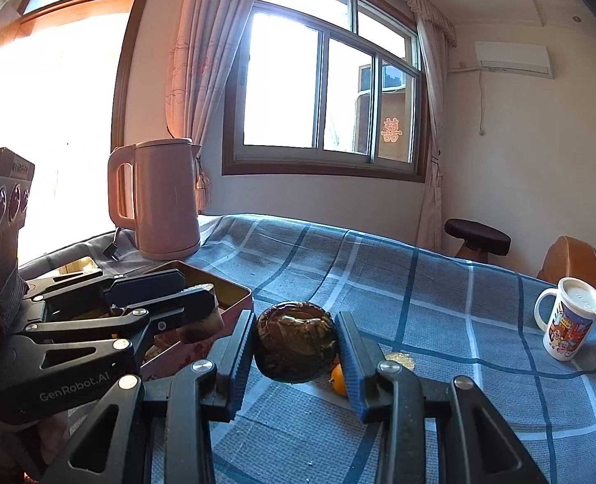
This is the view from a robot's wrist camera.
So how far away from us is the spot at pixel [504, 187] in this picture? Answer in cm.
171.3 centimeters or so.
So how far away from us is the spot at pixel [182, 70] in this picture? Answer in cm.
83.5 centimeters or so.
So how far away from us is the spot at pixel [141, 326] in this picture? Answer in cm.
9.6 centimeters or so.
So how far away from us is the spot at pixel [406, 97] in this picture? Answer in cm.
190.7 centimeters or so.
So how far away from us is the spot at pixel [110, 373] in this picture? Answer in cm.
6.6 centimeters or so.
So how far away from us is the spot at pixel [300, 103] in this picture? Answer in cm.
140.1 centimeters or so.
What's the camera depth reading for the spot at pixel [109, 282]? Answer in cm.
Estimated at 13.3 centimeters.
